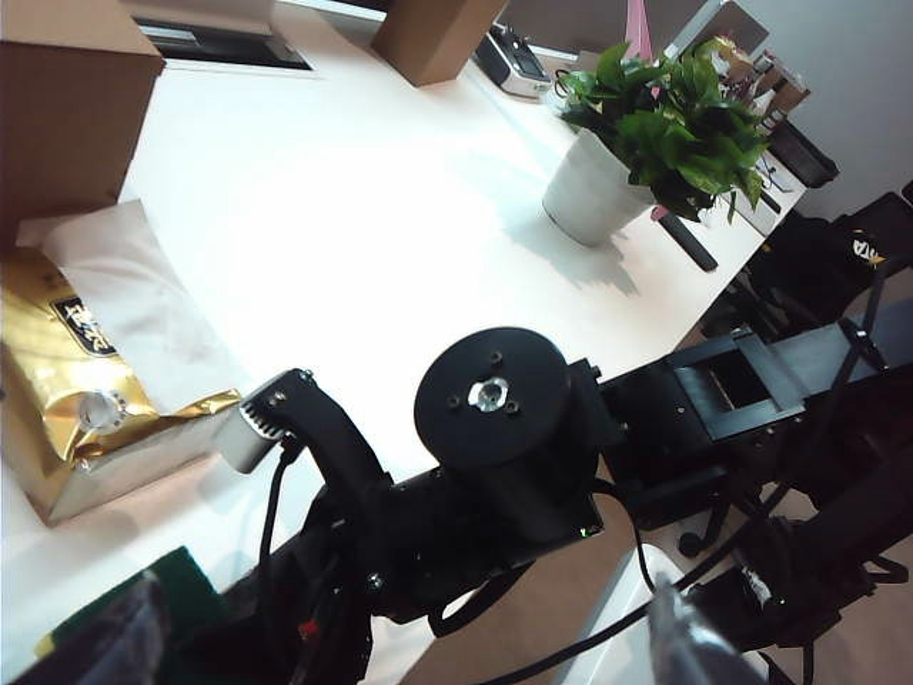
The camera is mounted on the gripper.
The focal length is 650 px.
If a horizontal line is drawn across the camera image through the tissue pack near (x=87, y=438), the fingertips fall below it.
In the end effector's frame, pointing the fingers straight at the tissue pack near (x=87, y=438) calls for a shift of 16.9 centimeters to the left and 10.5 centimeters down.
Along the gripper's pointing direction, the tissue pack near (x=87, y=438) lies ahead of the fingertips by 17.7 centimeters.
